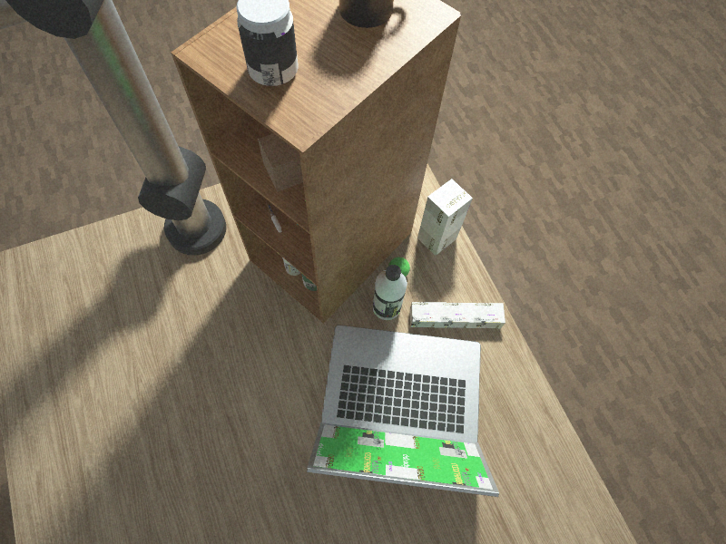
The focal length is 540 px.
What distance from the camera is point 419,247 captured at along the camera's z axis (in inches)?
50.85

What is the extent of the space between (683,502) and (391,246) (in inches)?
61.75

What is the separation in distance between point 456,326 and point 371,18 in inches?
27.56

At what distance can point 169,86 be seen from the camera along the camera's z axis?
8.757 feet

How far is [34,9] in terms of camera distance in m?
0.67

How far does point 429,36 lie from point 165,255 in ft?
2.70

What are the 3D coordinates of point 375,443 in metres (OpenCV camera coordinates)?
(0.024, 0.331, 1.030)

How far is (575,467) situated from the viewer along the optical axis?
109.1 centimetres

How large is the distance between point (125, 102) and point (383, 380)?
0.71m

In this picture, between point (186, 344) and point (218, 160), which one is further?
point (186, 344)

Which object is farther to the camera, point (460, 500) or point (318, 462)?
point (460, 500)

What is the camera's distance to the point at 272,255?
1264 mm

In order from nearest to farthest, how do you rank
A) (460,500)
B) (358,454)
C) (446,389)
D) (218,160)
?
1. (218,160)
2. (358,454)
3. (460,500)
4. (446,389)

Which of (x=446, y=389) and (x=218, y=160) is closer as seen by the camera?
(x=218, y=160)

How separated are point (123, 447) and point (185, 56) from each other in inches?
30.91

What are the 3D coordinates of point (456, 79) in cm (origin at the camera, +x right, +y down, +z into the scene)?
(48.1, -98.7, 274.2)

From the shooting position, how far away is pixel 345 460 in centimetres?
94.8

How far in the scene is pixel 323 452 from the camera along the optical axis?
38.04 inches

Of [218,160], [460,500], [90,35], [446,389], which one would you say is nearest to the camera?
[90,35]

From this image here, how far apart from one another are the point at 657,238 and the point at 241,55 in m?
2.24

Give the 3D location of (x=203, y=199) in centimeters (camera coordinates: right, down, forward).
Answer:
(-39.6, -18.1, 133.1)

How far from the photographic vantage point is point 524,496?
1.07 meters

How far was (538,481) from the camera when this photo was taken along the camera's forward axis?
1.08 metres
